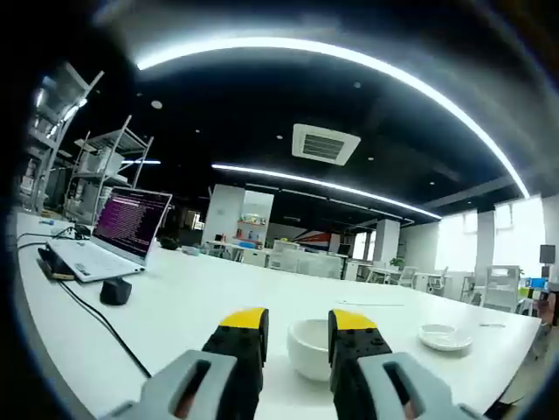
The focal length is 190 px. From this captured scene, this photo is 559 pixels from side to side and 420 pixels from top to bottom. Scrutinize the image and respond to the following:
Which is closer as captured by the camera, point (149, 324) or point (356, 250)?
point (149, 324)

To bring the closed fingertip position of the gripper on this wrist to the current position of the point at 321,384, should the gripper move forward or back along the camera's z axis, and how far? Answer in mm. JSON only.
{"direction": "forward", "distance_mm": 38}

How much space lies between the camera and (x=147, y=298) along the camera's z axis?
262mm

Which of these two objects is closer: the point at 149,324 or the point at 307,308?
the point at 149,324

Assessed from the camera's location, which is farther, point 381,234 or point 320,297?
point 381,234

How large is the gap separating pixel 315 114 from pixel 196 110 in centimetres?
180.4

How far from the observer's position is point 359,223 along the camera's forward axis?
18.644ft

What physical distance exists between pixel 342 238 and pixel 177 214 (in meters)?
5.10

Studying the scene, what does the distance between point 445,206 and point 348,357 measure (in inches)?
228.19

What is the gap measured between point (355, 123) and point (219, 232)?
4.45 m

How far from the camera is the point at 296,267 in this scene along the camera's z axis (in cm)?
129.7

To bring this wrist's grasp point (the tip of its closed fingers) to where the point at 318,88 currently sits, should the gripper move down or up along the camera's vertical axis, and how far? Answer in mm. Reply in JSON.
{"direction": "up", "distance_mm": 1637}

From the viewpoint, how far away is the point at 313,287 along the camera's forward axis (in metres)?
0.80

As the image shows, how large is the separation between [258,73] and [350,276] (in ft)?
17.86

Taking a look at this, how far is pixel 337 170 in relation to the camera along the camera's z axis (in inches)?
138.89

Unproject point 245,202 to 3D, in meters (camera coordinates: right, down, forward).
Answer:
(-1.140, -0.588, 4.316)

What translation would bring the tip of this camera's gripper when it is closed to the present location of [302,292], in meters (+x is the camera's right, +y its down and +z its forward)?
(0.038, 0.195, 0.537)

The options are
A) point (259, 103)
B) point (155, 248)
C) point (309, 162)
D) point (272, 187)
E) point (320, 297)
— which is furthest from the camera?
point (272, 187)

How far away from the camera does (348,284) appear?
1.00m

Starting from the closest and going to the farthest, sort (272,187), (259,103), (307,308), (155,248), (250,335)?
1. (250,335)
2. (307,308)
3. (155,248)
4. (259,103)
5. (272,187)

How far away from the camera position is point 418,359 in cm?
20.1

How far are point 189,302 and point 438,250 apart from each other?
6298mm

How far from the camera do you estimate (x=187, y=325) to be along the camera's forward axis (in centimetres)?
23.4

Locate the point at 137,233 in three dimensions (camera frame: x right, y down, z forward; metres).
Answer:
(-0.476, 0.019, 0.414)

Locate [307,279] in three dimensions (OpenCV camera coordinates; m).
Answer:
(0.081, 0.290, 0.991)

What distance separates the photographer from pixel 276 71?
147.8cm

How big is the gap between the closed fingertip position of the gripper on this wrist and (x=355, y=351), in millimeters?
67
